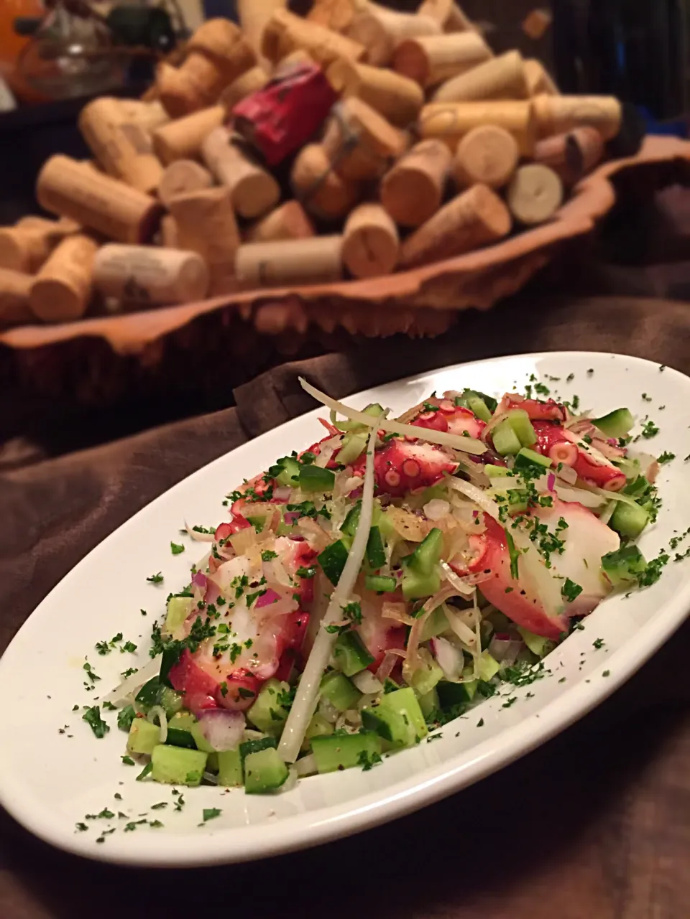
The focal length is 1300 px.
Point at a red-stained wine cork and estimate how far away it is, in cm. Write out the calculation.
Position in the image: (97, 200)
Edges: (39, 174), (155, 228)
Apparent size = √((155 − 39)² + (228 − 174)²) = 128 px
Physical size ≈ 4.2 cm
Distance = focal length × physical size / apparent size = 1300 × 4.2 / 128 = 42.7 cm
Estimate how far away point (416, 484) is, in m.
0.262
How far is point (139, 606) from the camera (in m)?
0.283
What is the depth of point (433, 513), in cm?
25.7
